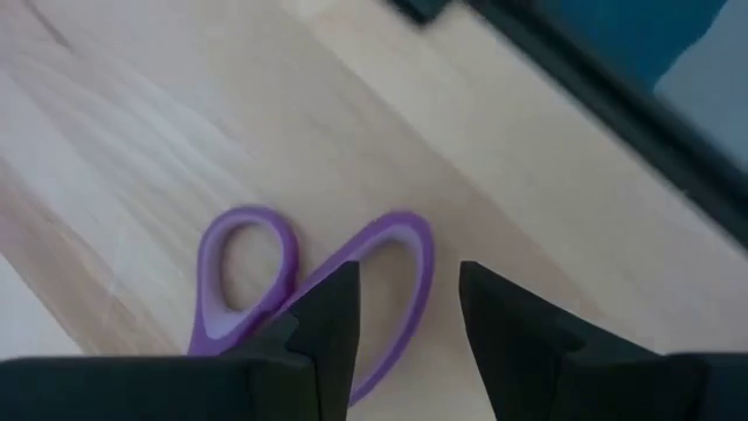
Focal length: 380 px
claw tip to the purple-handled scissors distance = 6.1 centimeters
